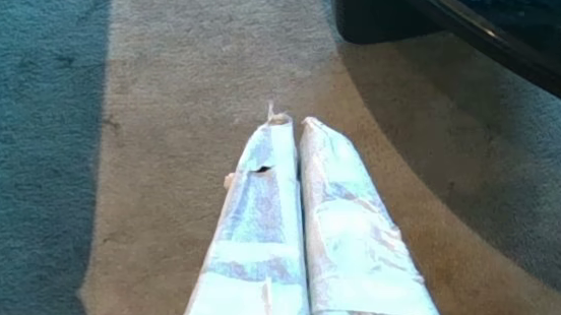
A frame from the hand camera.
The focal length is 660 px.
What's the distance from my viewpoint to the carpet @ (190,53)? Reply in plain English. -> The camera's distance to the carpet @ (190,53) comes out to 83.5 cm.
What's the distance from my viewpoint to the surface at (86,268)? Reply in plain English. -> The camera's distance to the surface at (86,268) comes out to 71.9 cm.
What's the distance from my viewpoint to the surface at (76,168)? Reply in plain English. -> The camera's distance to the surface at (76,168) comes out to 76.6 cm.
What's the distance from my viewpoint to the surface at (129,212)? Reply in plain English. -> The camera's distance to the surface at (129,212) comes out to 74.8 cm.
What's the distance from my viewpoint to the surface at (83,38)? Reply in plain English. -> The camera's distance to the surface at (83,38) comes out to 83.8 cm.
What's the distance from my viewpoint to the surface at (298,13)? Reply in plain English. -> The camera's distance to the surface at (298,13) comes out to 86.7 cm.
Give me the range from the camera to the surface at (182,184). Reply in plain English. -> The camera sees the surface at (182,184) at a depth of 76.5 cm.
